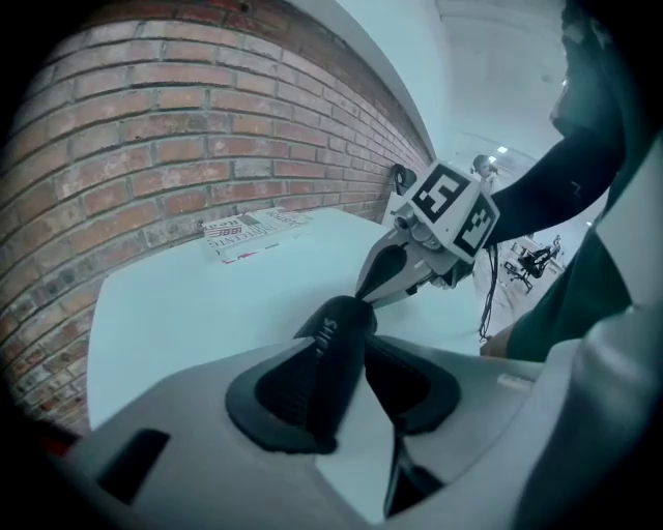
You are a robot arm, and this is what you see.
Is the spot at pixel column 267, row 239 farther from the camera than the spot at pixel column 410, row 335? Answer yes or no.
yes
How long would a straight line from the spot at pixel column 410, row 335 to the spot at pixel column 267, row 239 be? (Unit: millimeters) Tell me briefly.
Roughly 326 millimeters in a straight line.
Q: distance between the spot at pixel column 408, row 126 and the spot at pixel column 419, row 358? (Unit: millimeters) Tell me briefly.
Roughly 1596 millimeters in a straight line.
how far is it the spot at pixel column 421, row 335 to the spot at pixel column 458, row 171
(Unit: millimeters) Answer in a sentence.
My estimate is 217 millimeters.
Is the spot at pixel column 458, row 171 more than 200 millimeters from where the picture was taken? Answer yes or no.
no
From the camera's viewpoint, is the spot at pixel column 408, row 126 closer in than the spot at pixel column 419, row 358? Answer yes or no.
no
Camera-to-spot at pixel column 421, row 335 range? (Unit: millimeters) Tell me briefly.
Maybe 206 millimeters.
